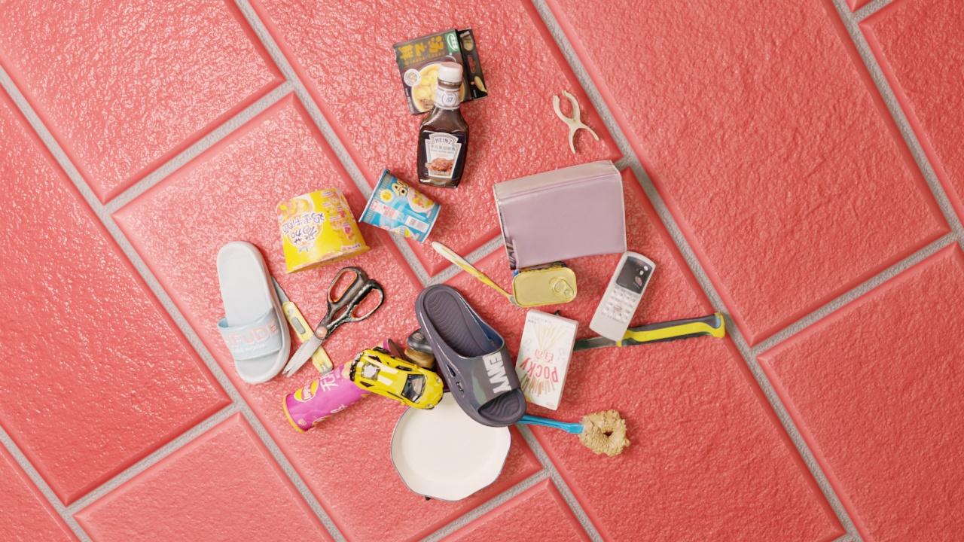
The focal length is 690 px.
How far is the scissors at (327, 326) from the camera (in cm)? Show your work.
Edge pixels: (367, 274), (283, 374)
Real size across the line of sight ≈ 22.3 cm
Apparent size = √((367 − 283)² + (374 − 274)²) = 131 px
Distance from the camera = focal length × real size ÷ apparent size = 690 × 22.3 ÷ 131 = 117.5 cm
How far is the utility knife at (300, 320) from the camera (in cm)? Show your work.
Edge pixels: (272, 279), (328, 372)
Real size across the line of sight ≈ 18.8 cm
Apparent size = √((328 − 272)² + (372 − 279)²) = 109 px
Distance from the camera = focal length × real size ÷ apparent size = 690 × 18.8 ÷ 109 = 119.0 cm
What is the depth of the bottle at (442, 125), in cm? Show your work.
Edge pixels: (452, 62), (438, 187)
Real size across the line of sight ≈ 19.7 cm
Apparent size = √((452 − 438)² + (187 − 62)²) = 126 px
Distance from the camera = focal length × real size ÷ apparent size = 690 × 19.7 ÷ 126 = 107.9 cm
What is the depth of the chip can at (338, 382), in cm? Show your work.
Edge pixels: (286, 418), (402, 353)
Real size across the line of sight ≈ 22.7 cm
Apparent size = √((402 − 286)² + (418 − 353)²) = 133 px
Distance from the camera = focal length × real size ÷ apparent size = 690 × 22.7 ÷ 133 = 117.8 cm
